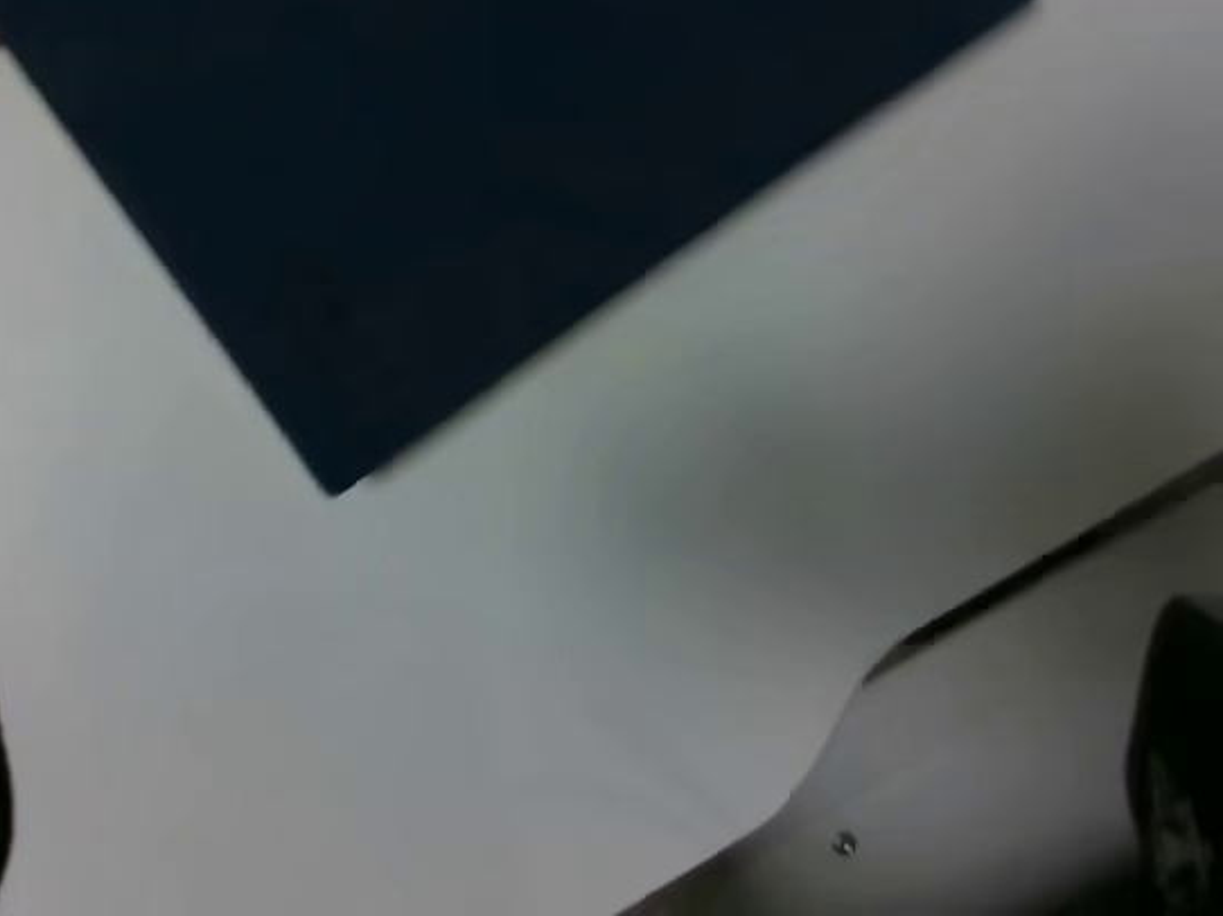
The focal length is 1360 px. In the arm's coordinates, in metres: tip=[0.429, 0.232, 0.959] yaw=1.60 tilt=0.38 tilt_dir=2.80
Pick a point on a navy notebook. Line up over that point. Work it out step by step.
Navy notebook: pixel (477, 107)
Where the gripper would land: (398, 463)
Gap right in the image ~ 0.020 m
Gap up in the image ~ 0.087 m
Image right, in the arm's axes = (cos(yaw), sin(yaw)) = (cos(1.60), sin(1.60)) = (-0.029, 1.000)
Image up, in the arm's axes = (-sin(yaw), cos(yaw)) = (-1.000, -0.029)
Move = gap right * image right + gap up * image up = 0.020 * (-0.029, 1.000) + 0.087 * (-1.000, -0.029) = (-0.088, 0.017) m
Target = tip + move = (0.429, 0.232) + (-0.088, 0.017) = (0.341, 0.249) m
Length of the move = sqrt((-0.088)**2 + 0.017**2) = 0.090 m
Already lined up (within 0.02 m)? 0.090 >= 0.02, so no
